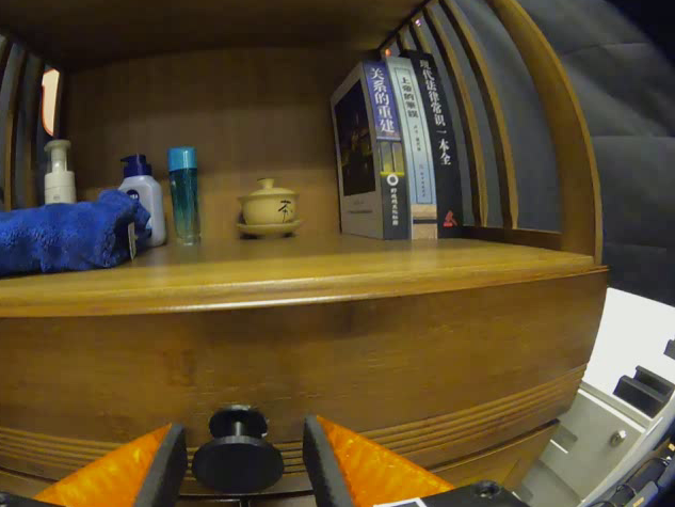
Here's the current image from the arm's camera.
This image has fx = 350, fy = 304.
Give me the direct distance from the blue towel at pixel (x=39, y=237) to the closed drawer at pixel (x=231, y=369). Give it in m. 0.167
The blue towel at pixel (x=39, y=237) — depth (m)? 0.168
What's the length of the vector from point (x=148, y=184) to point (x=188, y=130) (m)? 0.126
Point (x=148, y=184) vs the closed drawer at pixel (x=231, y=369): how much deeper into the scene is the first (m)? 0.218
How much distance separates the camera from point (x=455, y=78) (m)? 0.323
